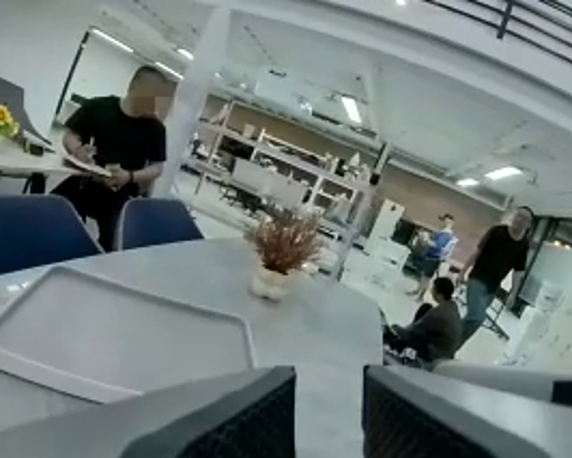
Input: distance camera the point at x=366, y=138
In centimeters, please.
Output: 274.9 centimeters
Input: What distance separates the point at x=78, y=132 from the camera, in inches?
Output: 60.8 inches
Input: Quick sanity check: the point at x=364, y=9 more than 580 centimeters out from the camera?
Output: no
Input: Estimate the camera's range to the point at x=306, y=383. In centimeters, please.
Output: 56.5 centimeters
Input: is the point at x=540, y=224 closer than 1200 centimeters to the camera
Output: yes
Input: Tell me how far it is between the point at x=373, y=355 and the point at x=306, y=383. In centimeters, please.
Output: 25.8 centimeters
